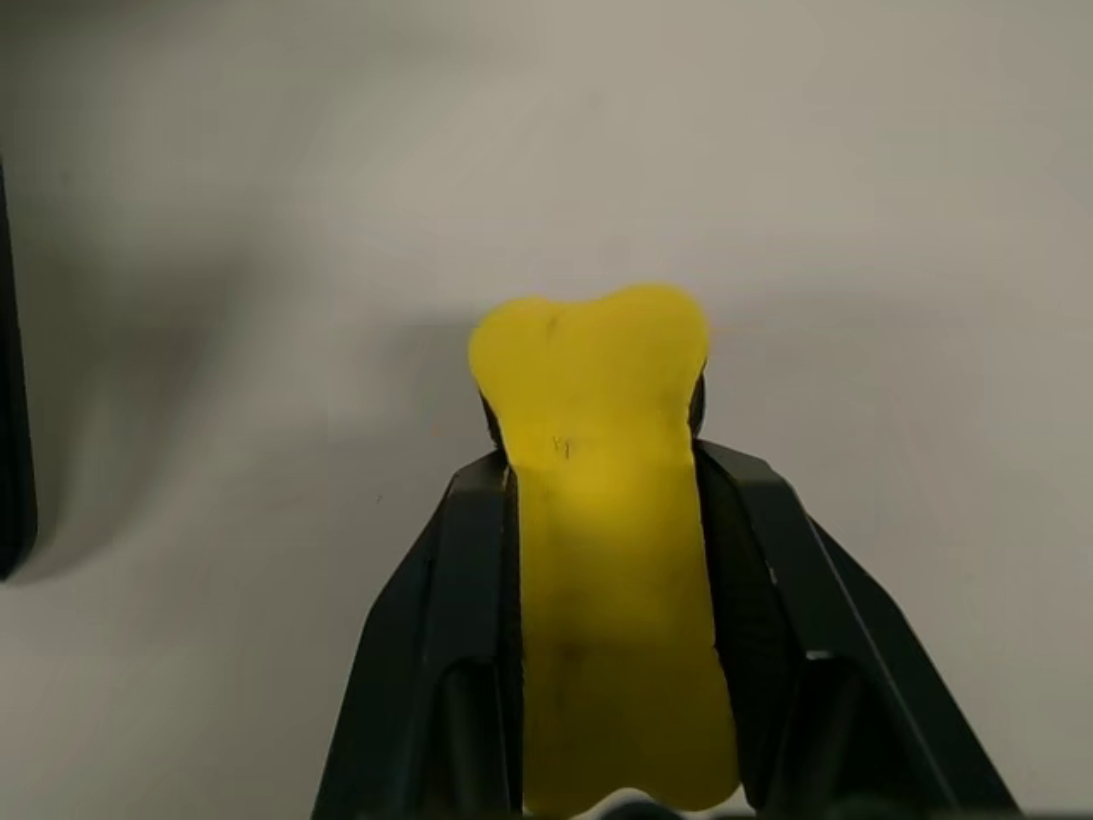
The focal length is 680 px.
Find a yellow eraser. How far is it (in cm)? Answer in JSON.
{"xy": [605, 513], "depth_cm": 8.6}
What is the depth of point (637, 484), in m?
0.087
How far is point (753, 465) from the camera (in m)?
0.087
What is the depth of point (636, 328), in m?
0.095
